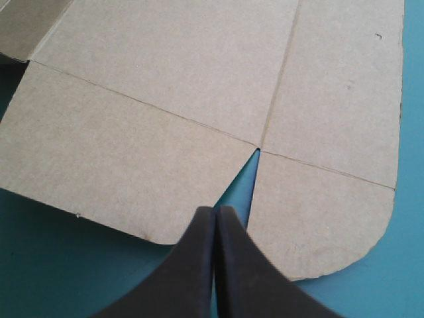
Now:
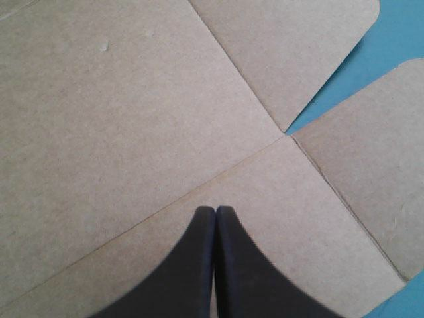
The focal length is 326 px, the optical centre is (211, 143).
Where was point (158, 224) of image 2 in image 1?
hidden
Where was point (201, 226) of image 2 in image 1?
on the gripper
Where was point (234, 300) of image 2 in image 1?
on the gripper
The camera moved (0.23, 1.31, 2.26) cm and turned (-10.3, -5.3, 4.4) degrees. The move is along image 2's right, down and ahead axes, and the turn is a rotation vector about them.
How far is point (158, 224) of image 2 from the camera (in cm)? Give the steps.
Same point in image 1: hidden, so can't triangulate
Depth by eye ≈ 19.3 cm
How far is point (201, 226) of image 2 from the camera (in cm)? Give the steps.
Same point in image 1: it moves with the camera, so can't triangulate
Depth by eye ≈ 10.1 cm
